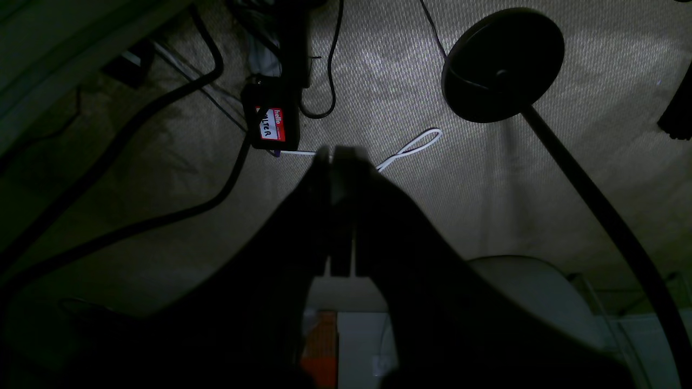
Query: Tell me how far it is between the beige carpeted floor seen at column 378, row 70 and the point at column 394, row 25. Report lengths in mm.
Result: Roughly 87mm in a straight line.
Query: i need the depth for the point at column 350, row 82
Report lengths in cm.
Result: Close to 61.7cm.
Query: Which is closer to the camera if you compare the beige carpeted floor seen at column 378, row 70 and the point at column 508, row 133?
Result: The beige carpeted floor seen at column 378, row 70 is nearer the lens.
